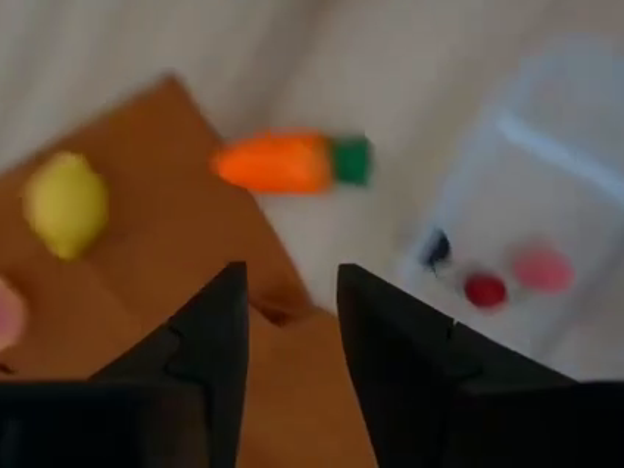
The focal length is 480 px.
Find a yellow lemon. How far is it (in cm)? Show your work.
Pixel: (65, 190)
Edges: (38, 171), (94, 236)
Size in pixels = √((94 - 38)² + (236 - 171)²) = 86 px
Actual size ≈ 4.8 cm
Distance = focal length · actual size / size in pixels = 480 · 4.8 / 86 = 26.8 cm
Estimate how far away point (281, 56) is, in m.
0.293
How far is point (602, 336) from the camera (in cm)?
32.9
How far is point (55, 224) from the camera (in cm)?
27.0
